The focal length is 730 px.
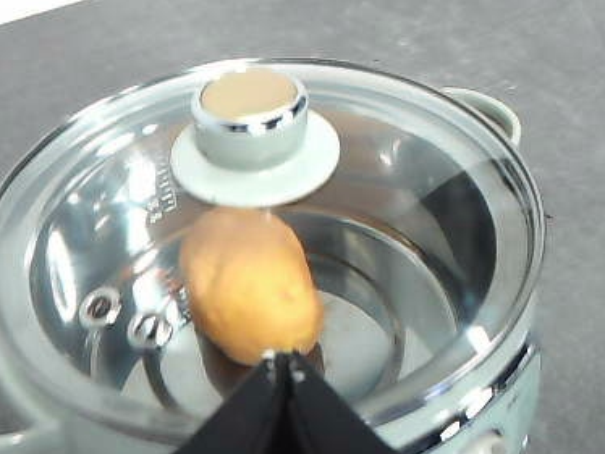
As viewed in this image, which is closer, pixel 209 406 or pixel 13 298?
pixel 13 298

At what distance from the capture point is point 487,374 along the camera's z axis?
0.27m

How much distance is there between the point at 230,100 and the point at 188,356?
5.97 inches

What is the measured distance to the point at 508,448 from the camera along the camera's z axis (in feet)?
0.97

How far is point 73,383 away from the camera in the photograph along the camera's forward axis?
26.1 cm

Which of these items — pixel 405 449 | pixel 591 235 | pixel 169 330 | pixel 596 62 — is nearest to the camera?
pixel 405 449

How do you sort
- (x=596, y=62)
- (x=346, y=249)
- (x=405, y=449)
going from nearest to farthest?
(x=405, y=449)
(x=346, y=249)
(x=596, y=62)

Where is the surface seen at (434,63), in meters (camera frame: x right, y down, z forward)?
(0.117, -0.146, 0.659)

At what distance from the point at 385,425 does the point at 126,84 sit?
0.49 meters

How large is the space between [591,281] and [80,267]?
308 mm

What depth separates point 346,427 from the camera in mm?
100

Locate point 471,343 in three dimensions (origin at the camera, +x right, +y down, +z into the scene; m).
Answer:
(0.062, 0.043, 0.271)

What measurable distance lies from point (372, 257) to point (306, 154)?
0.15m

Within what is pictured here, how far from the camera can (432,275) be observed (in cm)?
41.0

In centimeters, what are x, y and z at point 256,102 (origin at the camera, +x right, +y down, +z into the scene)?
(-1.8, -4.8, 28.1)

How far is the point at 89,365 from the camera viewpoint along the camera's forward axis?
314 mm

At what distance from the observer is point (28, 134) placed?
607 millimetres

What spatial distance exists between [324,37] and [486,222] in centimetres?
40.9

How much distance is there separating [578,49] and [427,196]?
0.36 metres

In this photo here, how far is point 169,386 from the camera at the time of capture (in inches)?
14.25

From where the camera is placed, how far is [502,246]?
312 millimetres

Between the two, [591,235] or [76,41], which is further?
[76,41]

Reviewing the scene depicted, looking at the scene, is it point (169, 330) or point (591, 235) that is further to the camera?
point (591, 235)
